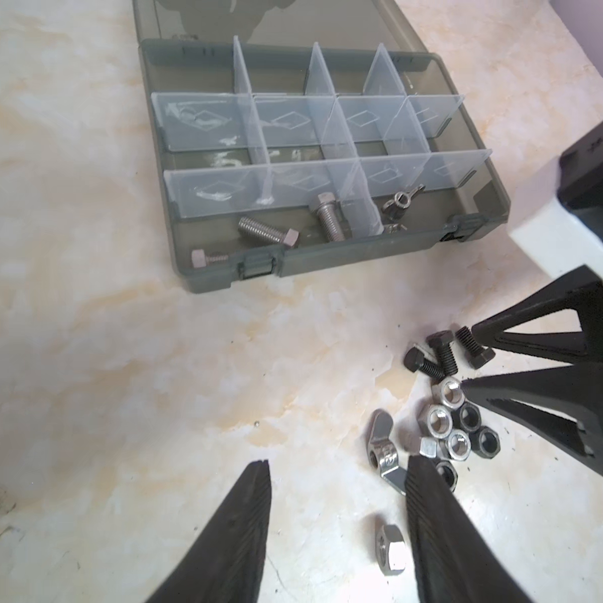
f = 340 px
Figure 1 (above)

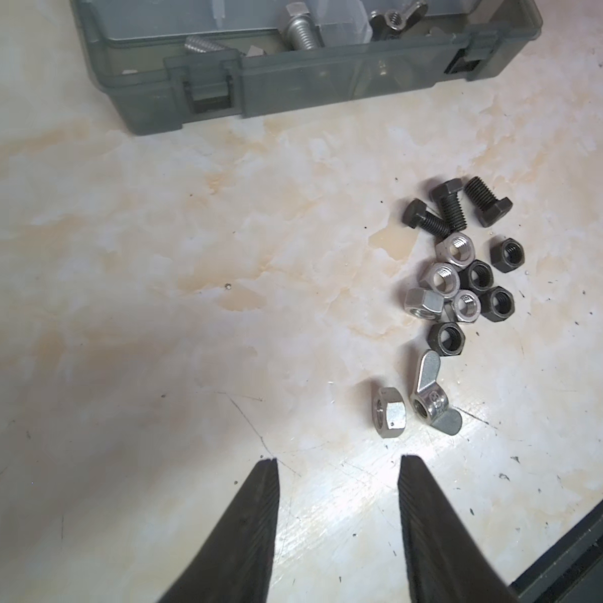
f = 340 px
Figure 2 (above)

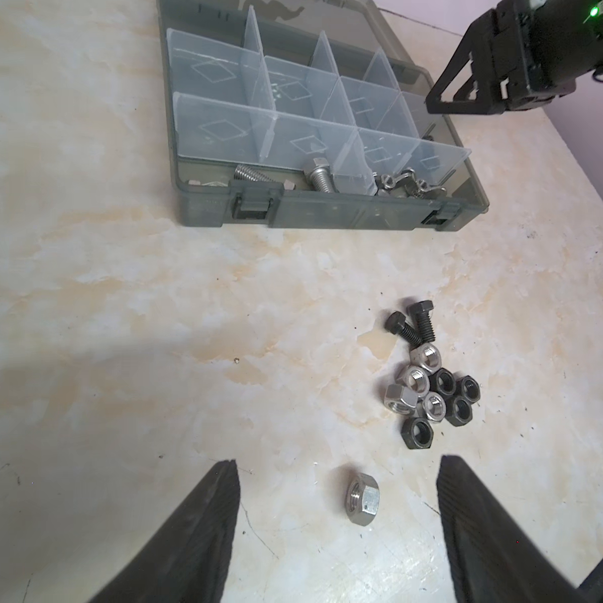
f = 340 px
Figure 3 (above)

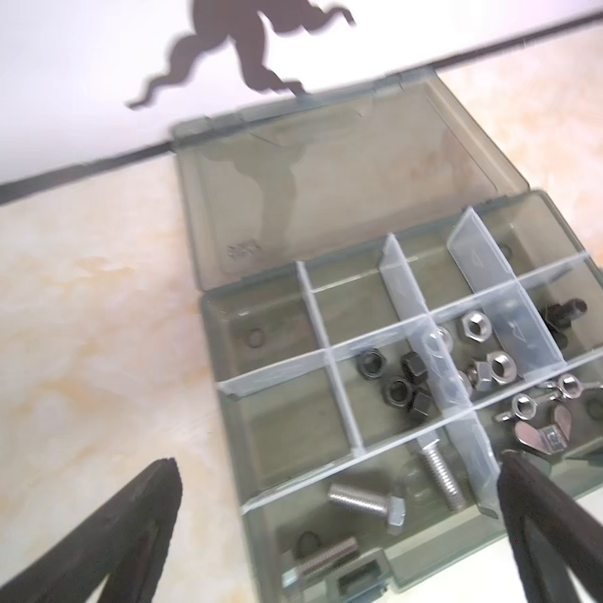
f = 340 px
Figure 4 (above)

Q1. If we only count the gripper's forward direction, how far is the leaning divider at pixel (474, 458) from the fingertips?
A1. It's 89 mm.

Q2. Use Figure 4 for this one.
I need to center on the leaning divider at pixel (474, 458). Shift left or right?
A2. Confirmed: right.

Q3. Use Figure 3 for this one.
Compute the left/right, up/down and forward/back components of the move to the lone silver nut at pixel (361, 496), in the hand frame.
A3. Move the gripper 18 mm right, 113 mm down and 70 mm forward.

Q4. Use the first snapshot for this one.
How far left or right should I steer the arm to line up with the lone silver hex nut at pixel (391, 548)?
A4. 38 mm right, more or less.

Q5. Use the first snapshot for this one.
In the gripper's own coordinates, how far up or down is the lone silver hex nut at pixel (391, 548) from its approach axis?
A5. Estimate: 150 mm down.

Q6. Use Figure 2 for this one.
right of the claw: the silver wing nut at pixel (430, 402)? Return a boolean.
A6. true

